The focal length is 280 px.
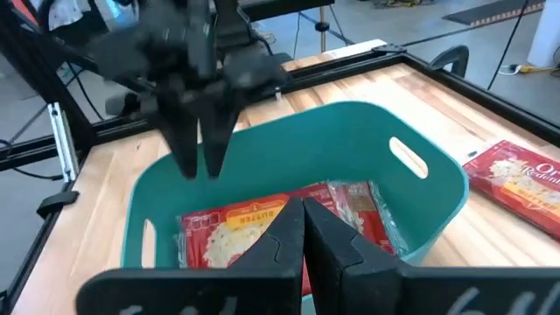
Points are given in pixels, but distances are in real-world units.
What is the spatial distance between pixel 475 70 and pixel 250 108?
2271mm

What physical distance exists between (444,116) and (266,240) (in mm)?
505

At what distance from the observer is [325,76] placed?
63.9cm

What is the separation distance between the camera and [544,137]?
395 millimetres

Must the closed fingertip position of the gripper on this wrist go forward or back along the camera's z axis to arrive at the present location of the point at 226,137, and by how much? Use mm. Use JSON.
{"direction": "forward", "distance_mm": 166}

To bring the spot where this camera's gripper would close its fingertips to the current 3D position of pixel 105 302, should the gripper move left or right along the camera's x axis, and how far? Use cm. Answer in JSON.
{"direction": "left", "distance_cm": 3.2}

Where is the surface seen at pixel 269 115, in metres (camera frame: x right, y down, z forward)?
(-0.016, -0.087, 0.570)

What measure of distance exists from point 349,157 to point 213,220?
7.17 inches

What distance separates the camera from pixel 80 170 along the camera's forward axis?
0.53 metres

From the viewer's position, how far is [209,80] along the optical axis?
24.2 cm

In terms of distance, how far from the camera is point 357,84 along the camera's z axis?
2.017 feet

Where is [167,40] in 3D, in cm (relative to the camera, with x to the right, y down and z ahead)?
(-8.7, -9.4, 22.3)

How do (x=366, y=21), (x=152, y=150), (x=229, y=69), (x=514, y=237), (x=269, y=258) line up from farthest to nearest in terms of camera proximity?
(x=366, y=21) → (x=152, y=150) → (x=514, y=237) → (x=229, y=69) → (x=269, y=258)

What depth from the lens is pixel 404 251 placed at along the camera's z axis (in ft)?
0.94

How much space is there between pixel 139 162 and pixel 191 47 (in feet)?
1.15

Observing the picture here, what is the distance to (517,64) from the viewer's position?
2106 millimetres

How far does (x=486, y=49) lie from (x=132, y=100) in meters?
2.98

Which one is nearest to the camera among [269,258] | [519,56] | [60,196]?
[269,258]

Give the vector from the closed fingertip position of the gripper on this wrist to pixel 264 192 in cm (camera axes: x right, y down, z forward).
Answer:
(-2.7, 2.2, 24.2)

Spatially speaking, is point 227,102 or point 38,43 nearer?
point 227,102

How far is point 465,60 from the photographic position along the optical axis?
0.58 metres

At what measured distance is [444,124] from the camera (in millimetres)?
460

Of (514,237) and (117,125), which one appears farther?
(117,125)

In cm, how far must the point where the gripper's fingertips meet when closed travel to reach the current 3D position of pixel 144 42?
17.7

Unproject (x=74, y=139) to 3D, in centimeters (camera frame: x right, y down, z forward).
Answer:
(-41.6, -4.0, 57.5)

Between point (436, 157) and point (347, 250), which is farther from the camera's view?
point (436, 157)

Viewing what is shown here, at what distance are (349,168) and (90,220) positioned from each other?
0.39 metres
